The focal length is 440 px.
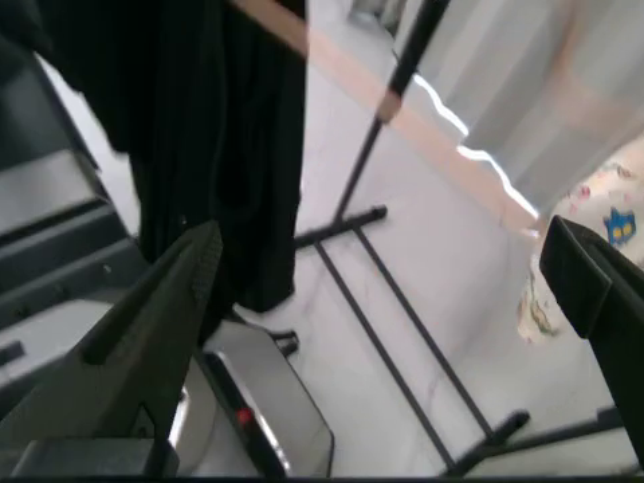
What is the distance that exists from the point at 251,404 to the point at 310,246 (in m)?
0.572

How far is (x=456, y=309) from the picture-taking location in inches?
49.99

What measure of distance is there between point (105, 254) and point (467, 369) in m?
1.071

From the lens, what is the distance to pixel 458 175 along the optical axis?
154.4cm

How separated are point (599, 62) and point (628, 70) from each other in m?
0.089

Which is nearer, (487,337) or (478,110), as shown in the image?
(487,337)

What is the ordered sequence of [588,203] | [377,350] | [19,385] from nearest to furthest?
[19,385] < [588,203] < [377,350]

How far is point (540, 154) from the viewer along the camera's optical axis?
4.763 ft

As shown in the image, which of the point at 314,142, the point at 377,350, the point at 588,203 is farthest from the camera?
the point at 314,142

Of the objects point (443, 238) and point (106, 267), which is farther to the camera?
point (443, 238)

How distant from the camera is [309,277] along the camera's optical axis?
1.228 metres

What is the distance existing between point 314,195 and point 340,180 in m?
0.110

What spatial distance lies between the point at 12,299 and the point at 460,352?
3.646 ft

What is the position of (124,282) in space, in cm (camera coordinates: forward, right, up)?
(33.4, -14.9, -3.1)

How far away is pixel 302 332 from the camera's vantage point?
114.6cm

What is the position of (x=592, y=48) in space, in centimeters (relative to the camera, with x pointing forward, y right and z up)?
(119.5, 78.2, 55.8)

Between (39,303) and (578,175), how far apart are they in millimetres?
1485

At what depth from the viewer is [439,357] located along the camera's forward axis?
1175mm

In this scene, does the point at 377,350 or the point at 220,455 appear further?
the point at 377,350

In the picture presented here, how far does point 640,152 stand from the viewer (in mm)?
570

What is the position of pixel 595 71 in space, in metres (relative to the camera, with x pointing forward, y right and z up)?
(1.211, 0.800, 0.499)

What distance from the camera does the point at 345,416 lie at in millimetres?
1052

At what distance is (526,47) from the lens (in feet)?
4.415
